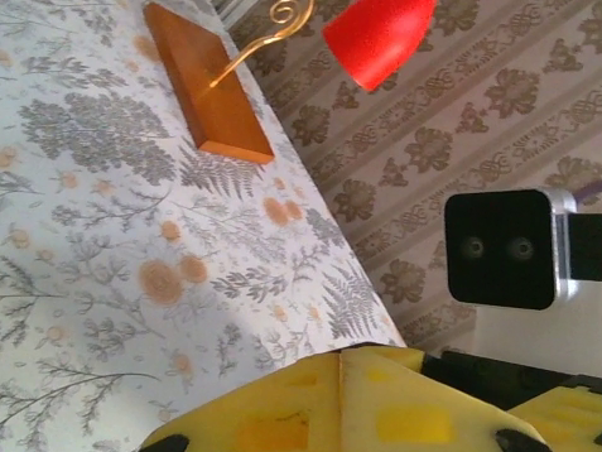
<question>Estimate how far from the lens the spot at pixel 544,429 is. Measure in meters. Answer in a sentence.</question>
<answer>In camera coordinates, the spot at pixel 544,429 has a depth of 0.104 meters.</answer>
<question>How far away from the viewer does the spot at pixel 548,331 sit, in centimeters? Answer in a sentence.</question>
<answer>The spot at pixel 548,331 is at a depth of 16.5 centimeters.</answer>
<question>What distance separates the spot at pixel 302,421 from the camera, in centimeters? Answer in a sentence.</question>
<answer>From the lens, the spot at pixel 302,421 is about 7.2 centimeters away.</answer>
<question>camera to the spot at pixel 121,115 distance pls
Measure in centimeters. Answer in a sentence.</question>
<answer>The estimated depth of the spot at pixel 121,115 from the camera is 47.3 centimeters.</answer>
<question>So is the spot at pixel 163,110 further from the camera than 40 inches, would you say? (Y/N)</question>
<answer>N</answer>
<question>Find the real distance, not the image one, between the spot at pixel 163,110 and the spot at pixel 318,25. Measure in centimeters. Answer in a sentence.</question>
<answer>As the crow flies, the spot at pixel 163,110 to the spot at pixel 318,25 is 34.4 centimeters.</answer>
